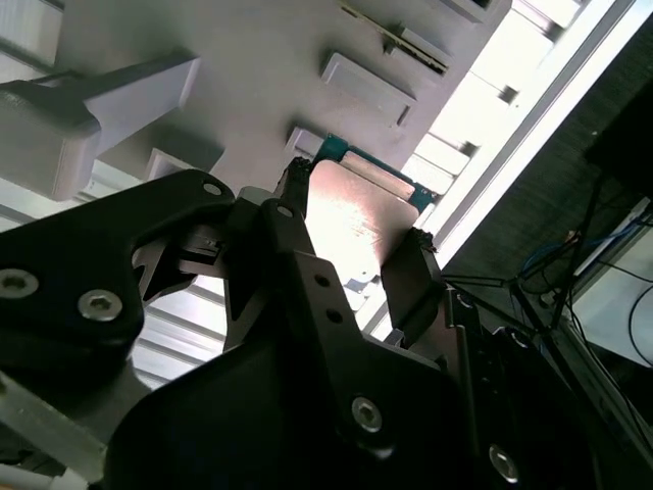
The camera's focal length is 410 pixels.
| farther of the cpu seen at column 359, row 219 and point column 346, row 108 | Point column 346, row 108. |
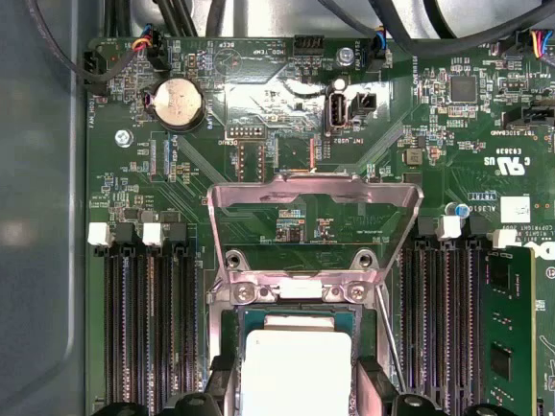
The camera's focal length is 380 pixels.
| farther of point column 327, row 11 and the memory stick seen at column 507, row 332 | Point column 327, row 11. |
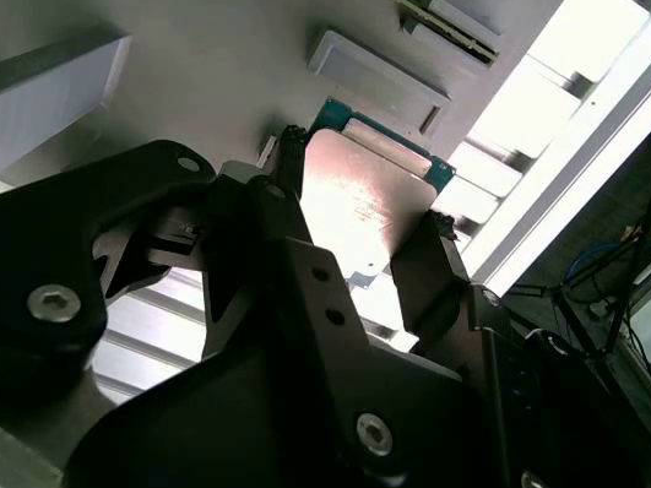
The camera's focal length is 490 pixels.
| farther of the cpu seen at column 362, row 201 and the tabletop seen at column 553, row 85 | The tabletop. |
